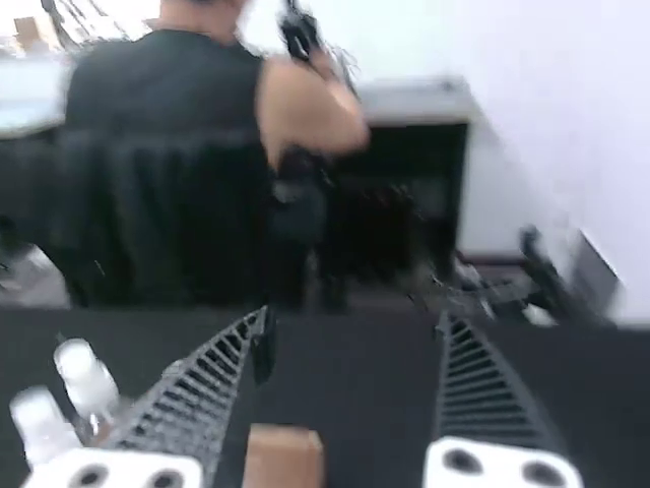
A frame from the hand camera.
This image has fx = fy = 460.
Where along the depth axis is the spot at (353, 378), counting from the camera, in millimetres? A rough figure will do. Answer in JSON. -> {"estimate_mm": 385}
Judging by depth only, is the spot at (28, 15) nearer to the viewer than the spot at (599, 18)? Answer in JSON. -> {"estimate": false}
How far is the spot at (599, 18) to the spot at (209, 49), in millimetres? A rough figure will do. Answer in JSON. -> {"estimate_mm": 850}
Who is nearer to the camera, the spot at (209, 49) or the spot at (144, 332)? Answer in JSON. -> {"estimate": "spot at (144, 332)"}
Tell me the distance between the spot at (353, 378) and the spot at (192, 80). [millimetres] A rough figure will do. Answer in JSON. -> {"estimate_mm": 464}
